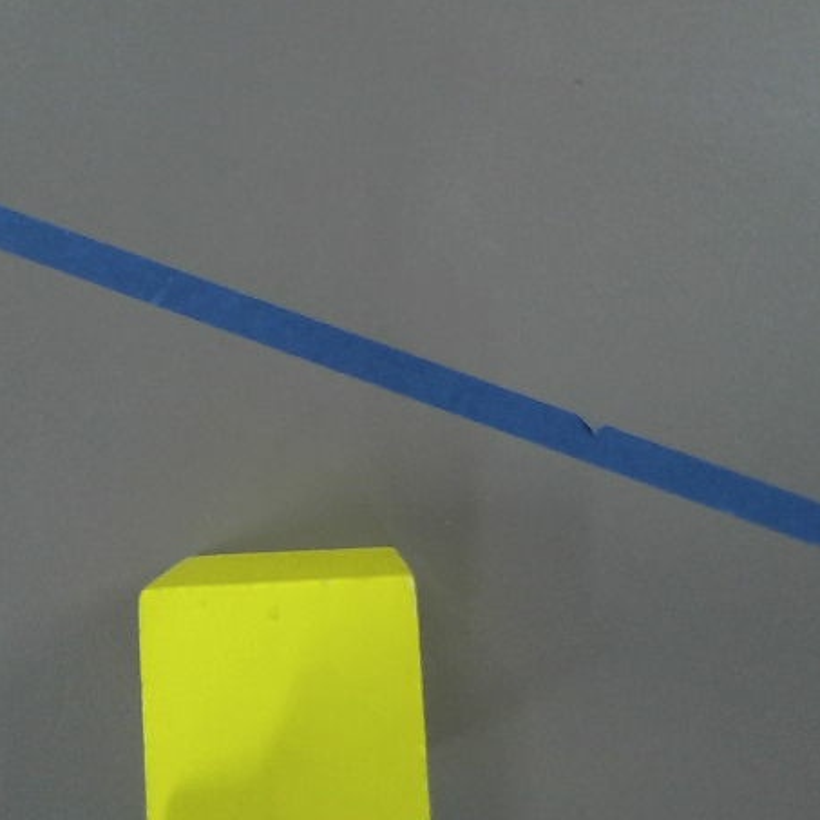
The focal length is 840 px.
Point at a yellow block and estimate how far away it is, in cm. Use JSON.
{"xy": [281, 656], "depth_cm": 15.0}
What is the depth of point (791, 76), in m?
0.208
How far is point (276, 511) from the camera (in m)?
0.201
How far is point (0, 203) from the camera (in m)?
0.206
